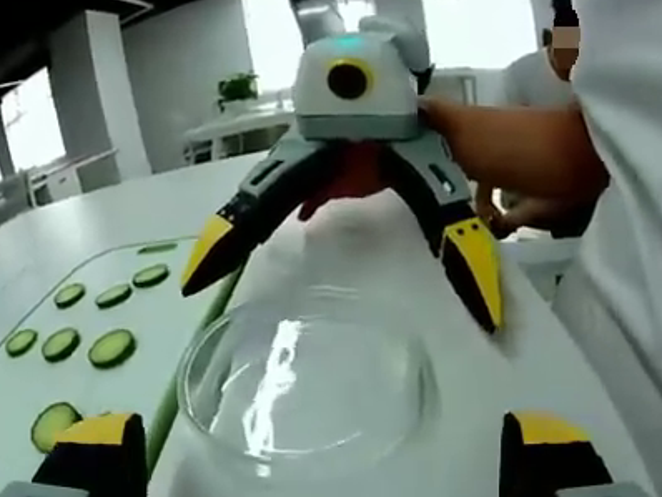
Please report the distance between the lens and pixel [202, 20]. [mm] Roughly is fine.
3752 mm

Work out how far pixel [438, 122] is from pixel [496, 286]. [mm] Roughly is fine.
174 mm

Pixel [496, 286] closer than pixel [190, 185]?
yes

Find the distance between pixel [518, 428] and pixel [202, 20]. [mm] Roughly is fine.
5111 mm

Which one is farther, camera-wise: pixel [438, 122] or pixel [513, 384]?
pixel [438, 122]

How far away from the viewer does pixel [268, 311] sit in mm? Roughly is fine.
209 mm

What's the camera depth reading for pixel [518, 428] in mm? Roughly is fine.
84 mm

